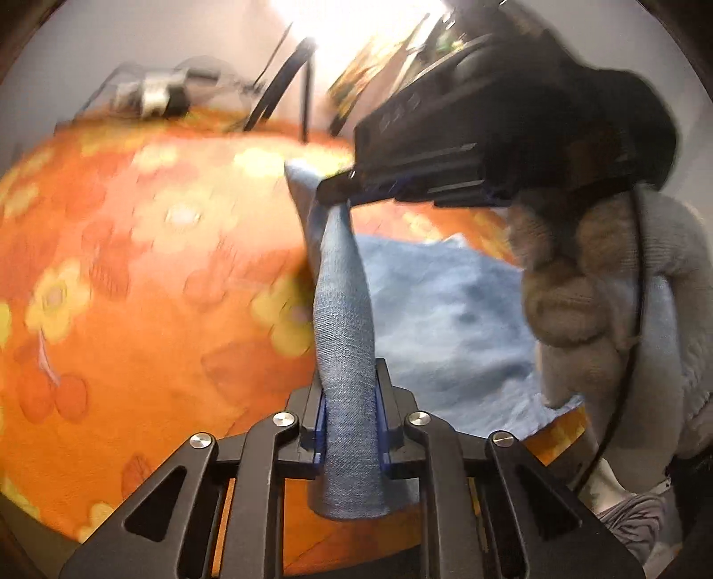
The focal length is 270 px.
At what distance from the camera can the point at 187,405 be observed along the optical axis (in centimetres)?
13.5

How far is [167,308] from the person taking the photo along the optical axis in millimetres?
166

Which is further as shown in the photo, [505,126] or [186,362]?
[186,362]

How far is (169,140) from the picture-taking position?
29.3 centimetres

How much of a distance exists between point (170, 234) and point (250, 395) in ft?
0.53

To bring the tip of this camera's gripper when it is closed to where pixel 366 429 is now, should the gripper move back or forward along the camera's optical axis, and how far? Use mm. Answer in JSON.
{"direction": "back", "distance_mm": 44}

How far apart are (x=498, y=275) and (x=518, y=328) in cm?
7.8

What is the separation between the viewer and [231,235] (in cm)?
23.3

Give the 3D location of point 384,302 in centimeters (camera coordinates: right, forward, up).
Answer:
(2.8, 23.6, -0.7)

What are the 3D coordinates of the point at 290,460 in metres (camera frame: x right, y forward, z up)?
(-0.017, 0.064, -0.046)

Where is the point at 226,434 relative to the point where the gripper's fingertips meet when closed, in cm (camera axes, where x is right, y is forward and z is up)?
(-7.4, 0.5, -4.8)

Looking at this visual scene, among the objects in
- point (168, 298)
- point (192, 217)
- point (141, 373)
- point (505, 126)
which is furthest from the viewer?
point (192, 217)

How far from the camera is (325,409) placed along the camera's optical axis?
8.9 centimetres

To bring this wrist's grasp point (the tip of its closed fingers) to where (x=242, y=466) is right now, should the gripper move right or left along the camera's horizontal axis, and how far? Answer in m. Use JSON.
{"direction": "left", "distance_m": 0.027}

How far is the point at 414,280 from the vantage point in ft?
0.89

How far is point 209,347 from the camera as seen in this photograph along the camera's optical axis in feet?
0.54

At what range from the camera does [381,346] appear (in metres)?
0.21

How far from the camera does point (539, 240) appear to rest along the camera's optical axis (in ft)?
0.23

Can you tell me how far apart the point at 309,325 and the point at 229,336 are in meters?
0.06

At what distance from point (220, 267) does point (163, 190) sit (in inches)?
5.30

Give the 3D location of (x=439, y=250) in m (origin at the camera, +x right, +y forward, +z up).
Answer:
(0.105, 0.316, 0.054)

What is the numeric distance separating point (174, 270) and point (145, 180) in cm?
15.4

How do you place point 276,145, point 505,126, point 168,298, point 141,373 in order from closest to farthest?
point 505,126 < point 141,373 < point 168,298 < point 276,145

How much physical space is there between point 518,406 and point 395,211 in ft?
1.02

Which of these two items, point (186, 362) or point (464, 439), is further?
point (186, 362)

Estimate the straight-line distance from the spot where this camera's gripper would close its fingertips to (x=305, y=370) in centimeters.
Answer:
6.6

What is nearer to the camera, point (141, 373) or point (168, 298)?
point (141, 373)
